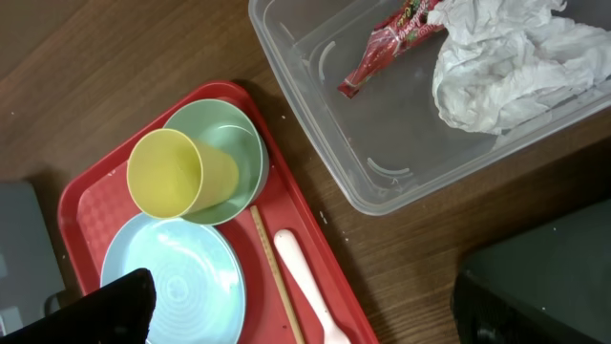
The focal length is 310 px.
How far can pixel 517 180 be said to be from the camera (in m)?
0.262

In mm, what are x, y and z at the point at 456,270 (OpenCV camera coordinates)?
(136, 89, 273)

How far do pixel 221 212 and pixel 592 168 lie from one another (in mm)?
322

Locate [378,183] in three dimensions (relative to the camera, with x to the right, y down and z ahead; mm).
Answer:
(71, 12, 290)

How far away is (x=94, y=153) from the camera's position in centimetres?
39.8

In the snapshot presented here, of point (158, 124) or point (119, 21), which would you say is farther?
point (119, 21)

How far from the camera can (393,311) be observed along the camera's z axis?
28.6 centimetres

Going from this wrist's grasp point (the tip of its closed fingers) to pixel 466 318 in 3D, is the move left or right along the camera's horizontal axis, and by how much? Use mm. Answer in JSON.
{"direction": "right", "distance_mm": 46}

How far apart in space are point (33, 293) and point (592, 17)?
63.0cm

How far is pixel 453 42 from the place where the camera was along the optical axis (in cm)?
25.2

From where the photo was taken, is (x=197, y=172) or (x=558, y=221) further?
(x=197, y=172)

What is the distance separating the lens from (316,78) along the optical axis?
1.019 feet

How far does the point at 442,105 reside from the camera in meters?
0.261

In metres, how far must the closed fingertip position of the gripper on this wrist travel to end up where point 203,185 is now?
0.174

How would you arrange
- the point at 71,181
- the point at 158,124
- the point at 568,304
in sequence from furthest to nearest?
the point at 71,181 > the point at 158,124 > the point at 568,304

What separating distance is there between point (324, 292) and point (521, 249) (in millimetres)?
175

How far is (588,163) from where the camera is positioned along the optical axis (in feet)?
0.815

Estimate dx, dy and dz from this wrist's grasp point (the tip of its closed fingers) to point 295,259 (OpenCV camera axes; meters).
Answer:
(-0.007, 0.052, 0.209)

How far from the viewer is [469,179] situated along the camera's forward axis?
0.272 m

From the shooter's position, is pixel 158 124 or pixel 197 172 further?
pixel 158 124

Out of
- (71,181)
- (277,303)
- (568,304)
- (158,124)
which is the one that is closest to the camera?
(568,304)

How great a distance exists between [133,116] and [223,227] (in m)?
0.187

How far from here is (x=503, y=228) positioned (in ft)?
0.865

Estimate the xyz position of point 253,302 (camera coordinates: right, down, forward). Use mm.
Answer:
(-51, 137, 321)

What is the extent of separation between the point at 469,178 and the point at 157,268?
0.343 metres

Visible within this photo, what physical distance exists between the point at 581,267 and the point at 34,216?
0.601 meters

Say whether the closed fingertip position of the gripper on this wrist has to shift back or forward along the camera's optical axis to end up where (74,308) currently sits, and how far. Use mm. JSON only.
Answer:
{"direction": "back", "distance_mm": 29}
